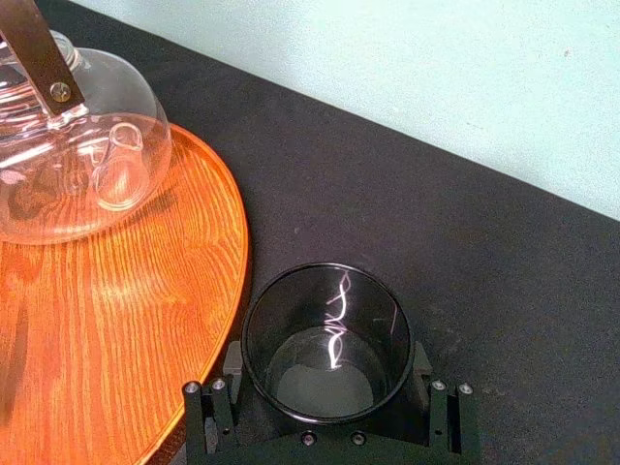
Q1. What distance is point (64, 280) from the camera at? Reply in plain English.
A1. I'd estimate 232 mm.

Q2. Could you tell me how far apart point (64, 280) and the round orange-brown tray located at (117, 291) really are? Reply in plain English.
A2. I'd say 37 mm.

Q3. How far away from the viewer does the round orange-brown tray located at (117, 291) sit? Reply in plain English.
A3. Somewhere near 227 mm.

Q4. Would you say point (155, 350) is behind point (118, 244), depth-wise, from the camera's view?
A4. No.

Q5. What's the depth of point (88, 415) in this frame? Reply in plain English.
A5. About 181 mm from the camera.

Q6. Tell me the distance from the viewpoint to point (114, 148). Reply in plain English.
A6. About 185 mm from the camera.

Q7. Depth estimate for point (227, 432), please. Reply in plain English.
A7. Roughly 138 mm from the viewpoint.

